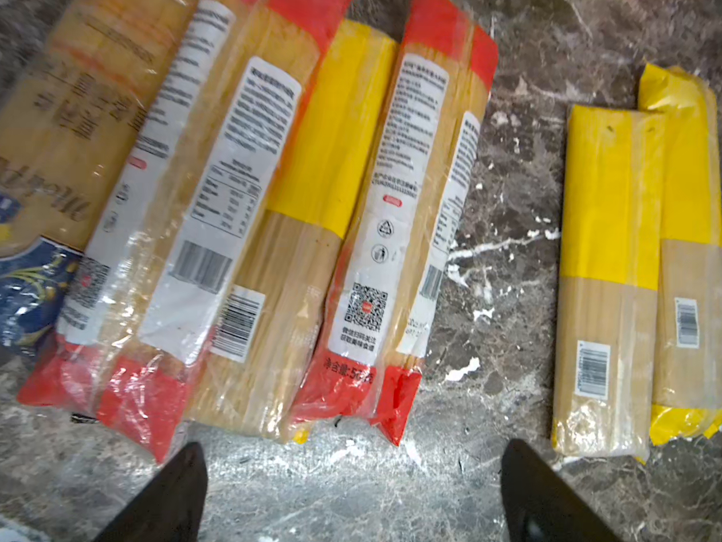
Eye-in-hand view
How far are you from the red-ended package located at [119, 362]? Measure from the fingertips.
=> About 6.5in
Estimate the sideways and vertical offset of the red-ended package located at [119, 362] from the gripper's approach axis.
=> Left: 4.9in; down: 2.3in
